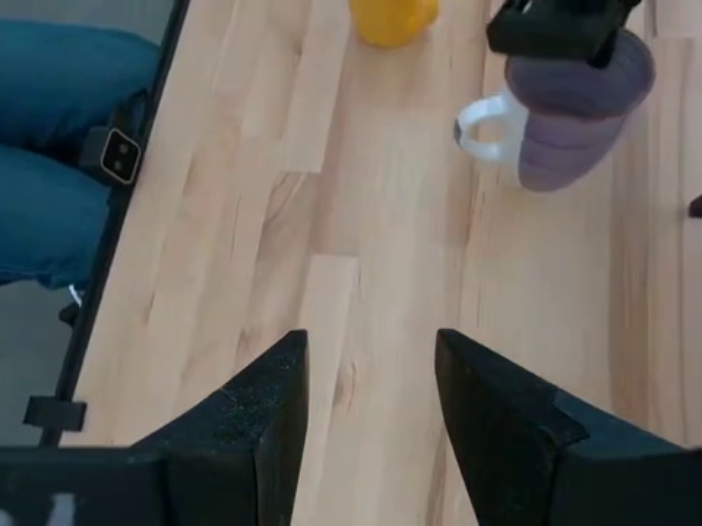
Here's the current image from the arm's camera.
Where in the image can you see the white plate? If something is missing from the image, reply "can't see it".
can't see it
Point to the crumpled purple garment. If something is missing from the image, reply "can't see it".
can't see it
Depth-wise, which is further back, the purple mug or point (338, 450)? If something is missing from the image, reply "can't see it".
Point (338, 450).
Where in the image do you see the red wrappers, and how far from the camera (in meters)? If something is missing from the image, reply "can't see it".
can't see it
